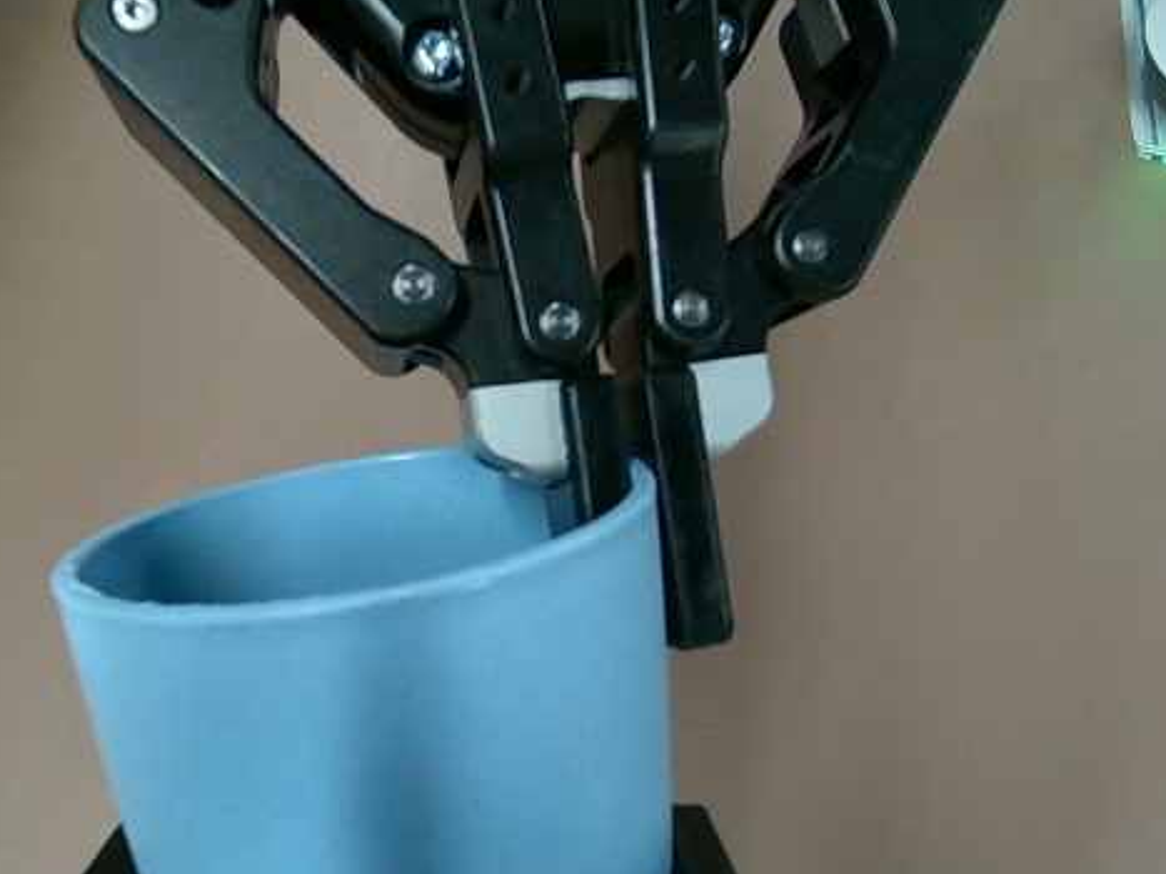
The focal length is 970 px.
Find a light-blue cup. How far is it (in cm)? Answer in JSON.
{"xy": [375, 695], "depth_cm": 9.4}
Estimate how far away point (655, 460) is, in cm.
13.0
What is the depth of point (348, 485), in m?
0.152
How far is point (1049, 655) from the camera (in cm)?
56.5
